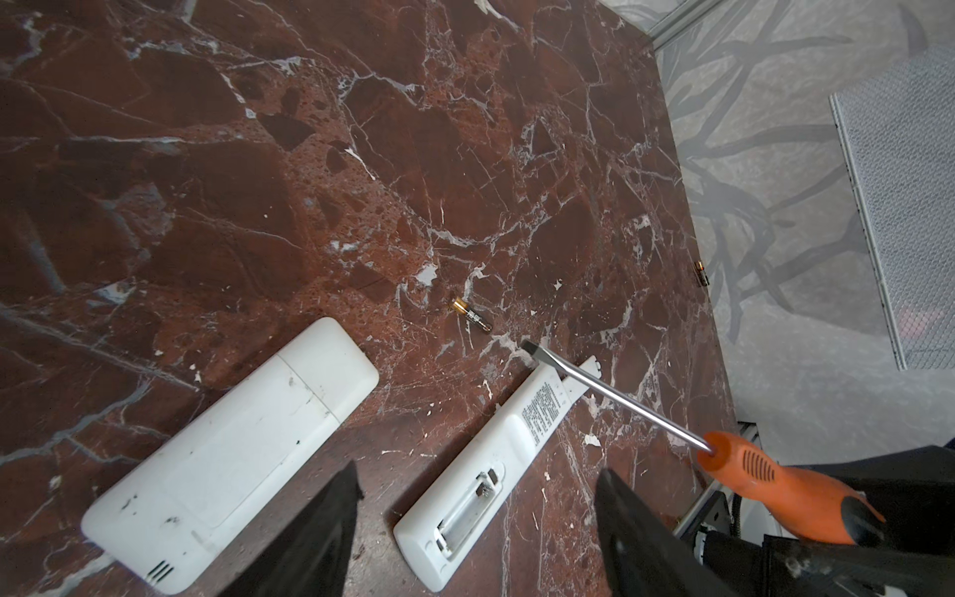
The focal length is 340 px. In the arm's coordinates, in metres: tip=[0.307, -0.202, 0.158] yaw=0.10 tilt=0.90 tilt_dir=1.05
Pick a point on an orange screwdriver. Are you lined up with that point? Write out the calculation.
Orange screwdriver: at (813, 504)
Going straight down, the gripper lands at: (331, 432)
Offset right in the image: about 0.153 m
Offset up in the image: about -0.021 m
Image right, in the arm's axes = (cos(yaw), sin(yaw)) = (cos(0.10), sin(0.10)) = (0.995, 0.100)
Image up, in the arm's axes = (-sin(yaw), cos(yaw)) = (-0.100, 0.995)
Move = offset right * image right + offset up * image up = 0.153 * (0.995, 0.100) + (-0.021) * (-0.100, 0.995) = (0.154, -0.006) m
New position = tip + move = (0.307, -0.202) + (0.154, -0.006) = (0.461, -0.208) m
Distance to move = sqrt(0.154^2 + (-0.006)^2) = 0.154 m
Lined up (within 0.02 m)? 0.154 >= 0.02, so no
